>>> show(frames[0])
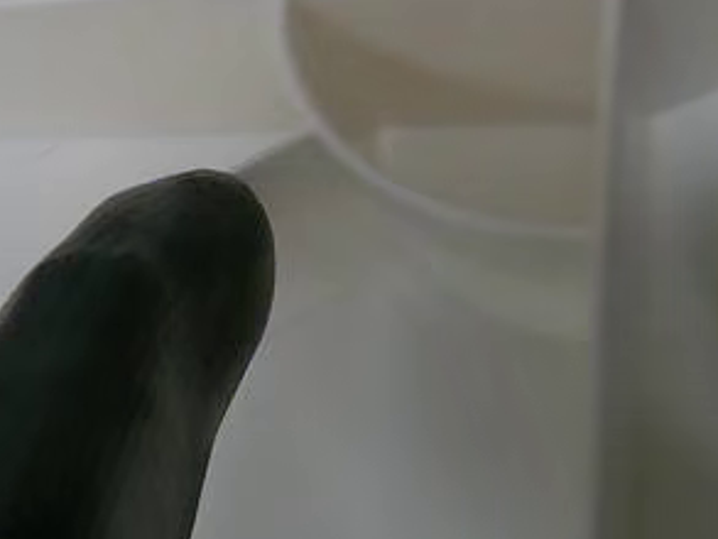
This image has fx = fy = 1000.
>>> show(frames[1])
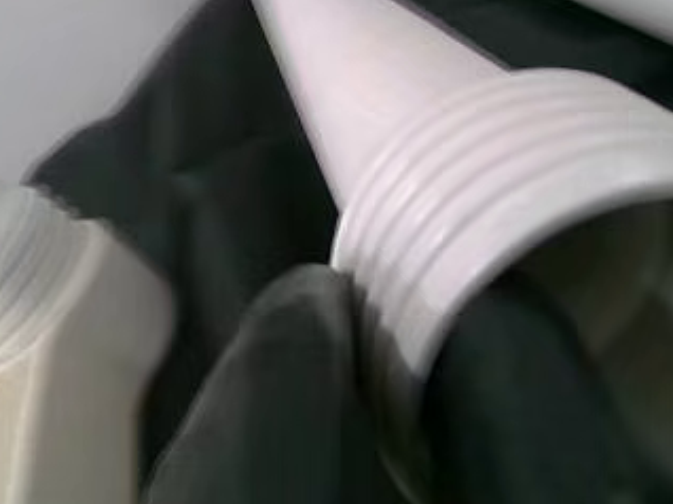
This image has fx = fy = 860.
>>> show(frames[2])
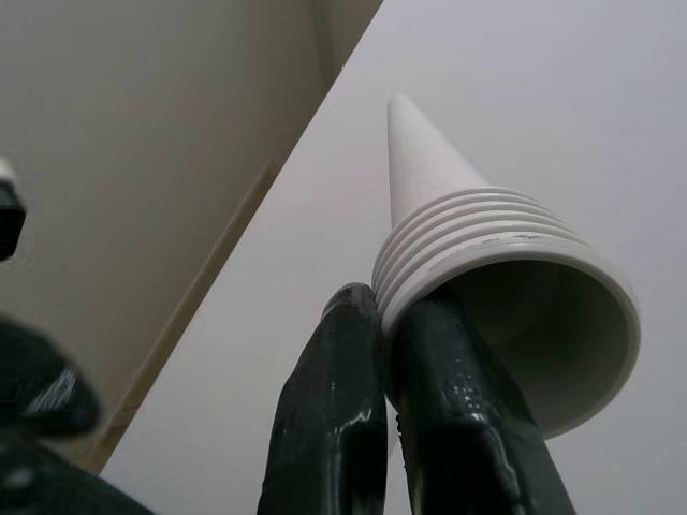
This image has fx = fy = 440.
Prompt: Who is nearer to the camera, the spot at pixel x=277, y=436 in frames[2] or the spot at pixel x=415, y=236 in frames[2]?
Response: Closer: the spot at pixel x=277, y=436 in frames[2]

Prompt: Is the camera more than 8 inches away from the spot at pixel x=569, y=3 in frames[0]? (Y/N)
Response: N

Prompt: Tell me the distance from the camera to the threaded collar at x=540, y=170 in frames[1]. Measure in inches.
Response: Somewhere near 2.9 inches.

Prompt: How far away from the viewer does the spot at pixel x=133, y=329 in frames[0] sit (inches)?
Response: It's about 2.8 inches away.

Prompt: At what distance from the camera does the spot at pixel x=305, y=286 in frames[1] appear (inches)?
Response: Around 3.1 inches.

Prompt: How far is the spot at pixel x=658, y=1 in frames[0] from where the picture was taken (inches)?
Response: Somewhere near 4.4 inches.

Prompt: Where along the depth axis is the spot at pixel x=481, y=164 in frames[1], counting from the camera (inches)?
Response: Roughly 3.1 inches from the viewpoint.

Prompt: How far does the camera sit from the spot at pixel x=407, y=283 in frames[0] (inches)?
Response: 4.9 inches or so.

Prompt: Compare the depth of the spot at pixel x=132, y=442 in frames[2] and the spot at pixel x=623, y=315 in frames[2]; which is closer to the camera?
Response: The spot at pixel x=623, y=315 in frames[2] is closer to the camera.

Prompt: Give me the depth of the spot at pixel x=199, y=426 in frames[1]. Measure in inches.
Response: 2.7 inches.

